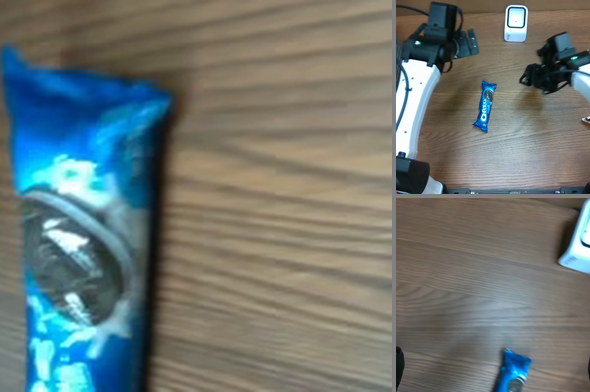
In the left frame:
Give the depth of the spot at pixel (61,227) relative to the camera. In centimeters, please. Answer in JSON.
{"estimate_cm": 23.6}

From the camera's point of view, is the packet at (86,301) more than 42 cm away? Answer in JSON.
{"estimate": false}

Tell me the distance from the viewpoint to the spot at pixel (41,368). In centimeters, please. Answer in JSON.
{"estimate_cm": 25.9}

How far is the spot at pixel (229,267) from where the picture was taken (centimeters)? Answer in JSON.
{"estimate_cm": 24.5}

please estimate depth for the spot at pixel (122,12)
In centimeters, please. Answer in JSON.
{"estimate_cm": 25.1}

